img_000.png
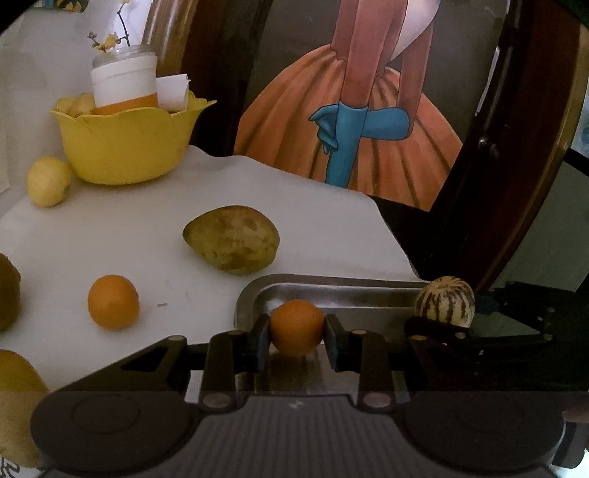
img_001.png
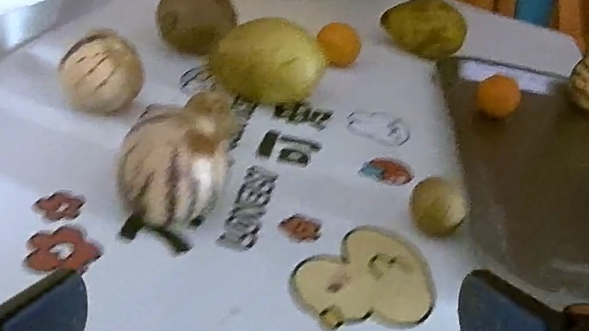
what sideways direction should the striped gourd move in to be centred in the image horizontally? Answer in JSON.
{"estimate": "right"}
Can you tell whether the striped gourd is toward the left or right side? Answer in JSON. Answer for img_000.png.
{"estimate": "right"}
